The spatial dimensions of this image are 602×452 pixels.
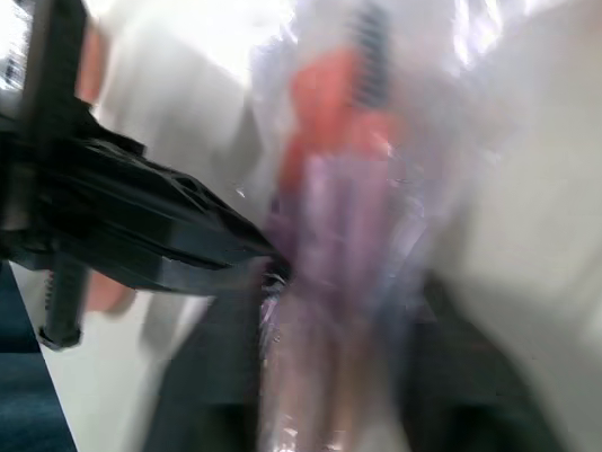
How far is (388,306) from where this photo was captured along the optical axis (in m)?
0.08

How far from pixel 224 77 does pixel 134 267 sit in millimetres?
77

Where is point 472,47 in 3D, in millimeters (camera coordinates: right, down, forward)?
(32, -33, 85)

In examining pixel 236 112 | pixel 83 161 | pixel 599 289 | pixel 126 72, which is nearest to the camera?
pixel 599 289

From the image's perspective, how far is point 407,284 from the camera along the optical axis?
0.08 m

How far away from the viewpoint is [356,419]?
88 millimetres

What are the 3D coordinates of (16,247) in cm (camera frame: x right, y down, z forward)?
(-7.9, 0.6, 12.0)

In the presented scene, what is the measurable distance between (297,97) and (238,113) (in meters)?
0.05

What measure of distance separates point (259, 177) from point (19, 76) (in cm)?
6.9

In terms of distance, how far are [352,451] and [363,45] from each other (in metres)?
0.09

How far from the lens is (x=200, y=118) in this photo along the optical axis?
165 mm

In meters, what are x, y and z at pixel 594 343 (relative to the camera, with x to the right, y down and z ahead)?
(0.050, 0.020, 0.077)

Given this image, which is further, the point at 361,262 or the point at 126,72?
the point at 126,72

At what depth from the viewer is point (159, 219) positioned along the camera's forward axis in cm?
11.1

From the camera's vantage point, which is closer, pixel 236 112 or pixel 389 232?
pixel 389 232

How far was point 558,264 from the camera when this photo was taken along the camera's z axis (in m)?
0.08

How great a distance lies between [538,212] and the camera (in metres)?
0.08

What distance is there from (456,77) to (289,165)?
4.0 cm

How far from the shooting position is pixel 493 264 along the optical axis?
0.282 ft

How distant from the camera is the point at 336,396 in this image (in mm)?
89

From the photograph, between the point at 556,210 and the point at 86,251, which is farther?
the point at 86,251

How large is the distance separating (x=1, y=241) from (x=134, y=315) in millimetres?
79

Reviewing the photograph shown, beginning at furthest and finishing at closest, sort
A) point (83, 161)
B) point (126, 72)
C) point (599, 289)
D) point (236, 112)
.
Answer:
point (126, 72)
point (236, 112)
point (83, 161)
point (599, 289)
